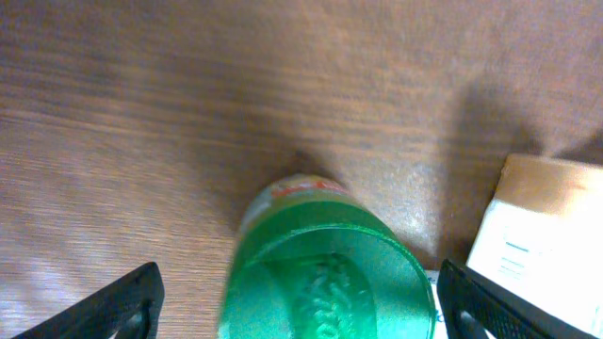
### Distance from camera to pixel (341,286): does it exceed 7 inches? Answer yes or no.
No.

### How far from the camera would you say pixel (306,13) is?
6.4 inches.

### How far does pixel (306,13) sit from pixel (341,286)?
5.5 inches.

